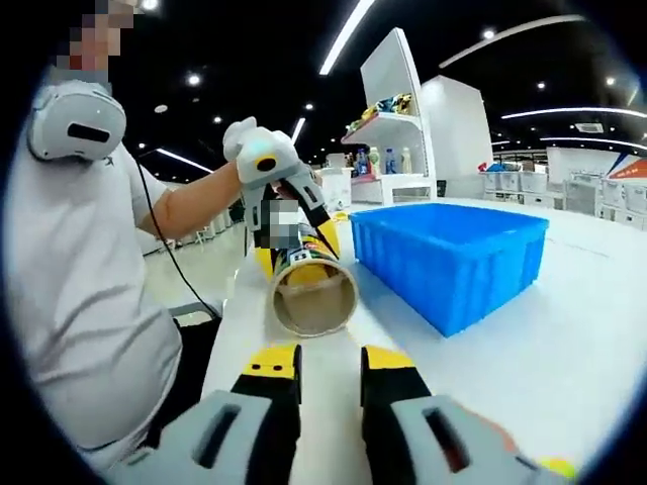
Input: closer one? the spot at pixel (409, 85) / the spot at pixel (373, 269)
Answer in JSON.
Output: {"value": "spot at pixel (373, 269)"}
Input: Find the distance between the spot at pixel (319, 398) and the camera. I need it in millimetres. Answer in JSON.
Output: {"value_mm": 103}
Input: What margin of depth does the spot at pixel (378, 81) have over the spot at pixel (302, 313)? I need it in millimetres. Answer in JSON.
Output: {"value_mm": 1197}
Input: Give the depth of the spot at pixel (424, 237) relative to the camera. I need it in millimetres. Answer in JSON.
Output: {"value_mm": 145}
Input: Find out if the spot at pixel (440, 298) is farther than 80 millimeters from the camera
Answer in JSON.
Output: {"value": true}
